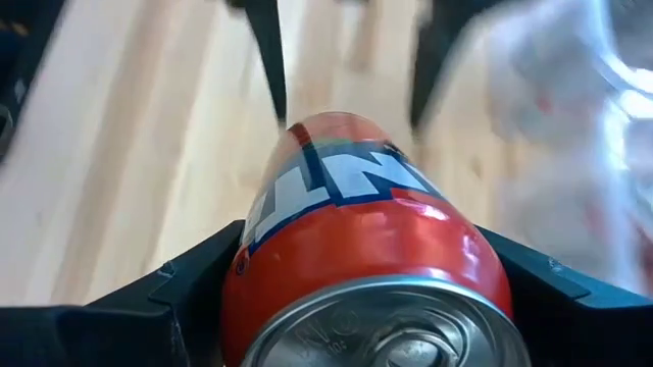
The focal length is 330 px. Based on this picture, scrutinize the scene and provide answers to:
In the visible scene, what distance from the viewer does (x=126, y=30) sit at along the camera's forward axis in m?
0.34

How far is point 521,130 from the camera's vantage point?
389 mm

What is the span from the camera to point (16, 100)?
29.4cm

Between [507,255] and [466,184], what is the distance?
0.30 m

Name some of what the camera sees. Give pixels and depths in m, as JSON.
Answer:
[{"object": "red can", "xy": [368, 254], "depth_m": 0.061}]

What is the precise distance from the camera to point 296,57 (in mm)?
364

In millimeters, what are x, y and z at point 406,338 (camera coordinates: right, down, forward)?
(16, 30, 64)

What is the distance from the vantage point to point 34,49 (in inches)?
12.35

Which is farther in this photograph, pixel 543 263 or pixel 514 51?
pixel 514 51

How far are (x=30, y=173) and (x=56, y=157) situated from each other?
0.077ft

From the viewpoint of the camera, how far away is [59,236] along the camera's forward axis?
27.5 cm

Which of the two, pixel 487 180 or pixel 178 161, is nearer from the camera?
pixel 178 161

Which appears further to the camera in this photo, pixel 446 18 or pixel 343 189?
pixel 446 18

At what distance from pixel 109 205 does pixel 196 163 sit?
81mm

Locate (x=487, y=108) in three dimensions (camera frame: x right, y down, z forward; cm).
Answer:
(19.2, -8.8, 39.0)

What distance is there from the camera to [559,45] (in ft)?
1.12

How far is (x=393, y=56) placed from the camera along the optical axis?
15.25 inches

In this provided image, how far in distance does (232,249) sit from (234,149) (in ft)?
0.82
